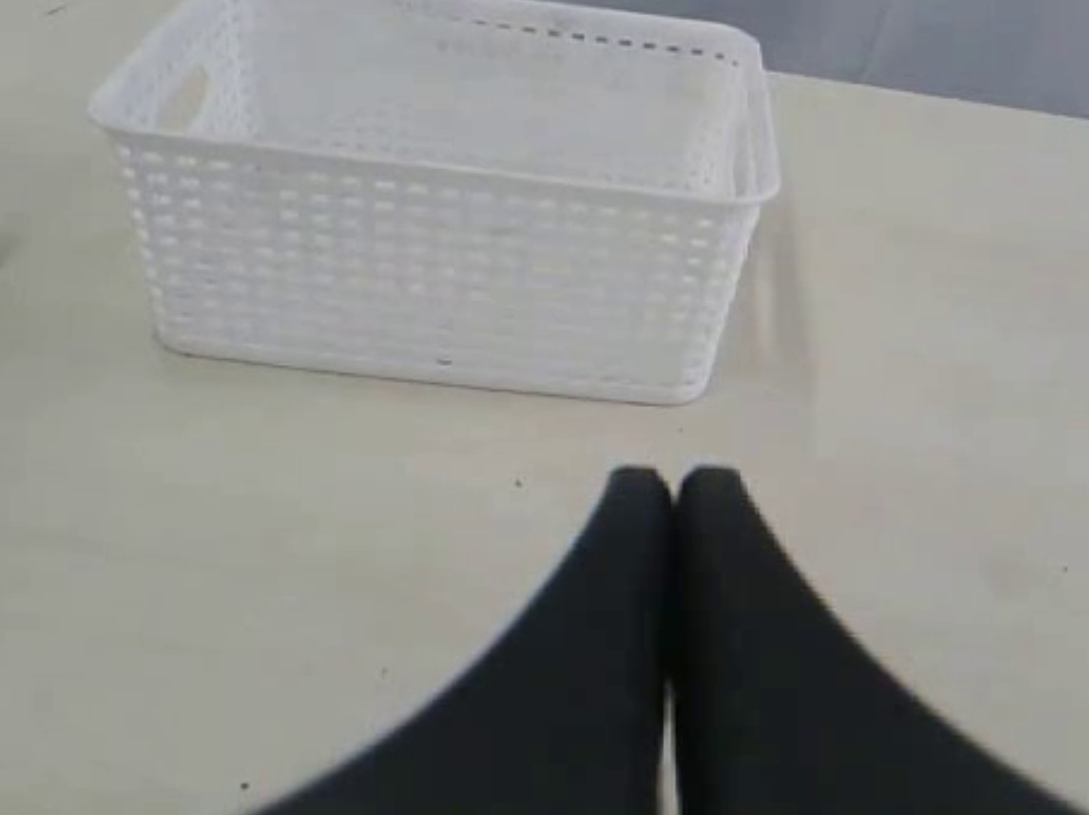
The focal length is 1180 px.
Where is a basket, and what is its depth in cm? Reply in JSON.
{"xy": [395, 181], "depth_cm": 36.1}
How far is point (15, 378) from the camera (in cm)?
39.2
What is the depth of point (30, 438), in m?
0.370
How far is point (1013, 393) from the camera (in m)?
0.454
